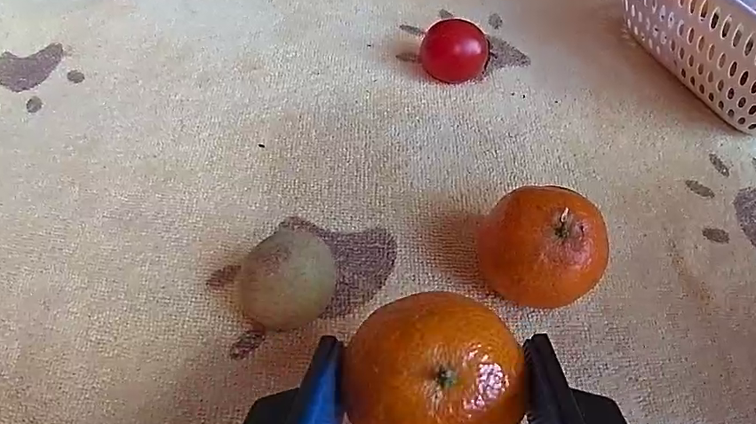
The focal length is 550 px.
For someone opposite the camera, to bring the small pale green-brown fruit at [289, 278] closer to the round orange tangerine at [435, 380], should I say move it to your right or left? Left.
To drag the yellow paw-print towel at [155, 158] toward the middle of the image, which side of it do you hold, right or left? Right.
Plotting raw top-origin pixel (x, y) centers on a standard y-up chart, which point sits nearer the chart's top, the small pale green-brown fruit at [289, 278] or the round orange tangerine at [435, 380]? The round orange tangerine.
If a waterline drawn on the image rose steadily from its bottom edge, which of the small red tomato at [455, 51] or the small pale green-brown fruit at [289, 278] would it reach first? The small pale green-brown fruit.
If a vertical line is drawn on the image halfway between the small red tomato at [455, 51] and the small pale green-brown fruit at [289, 278], is the small red tomato at [455, 51] to its right or left? Right.
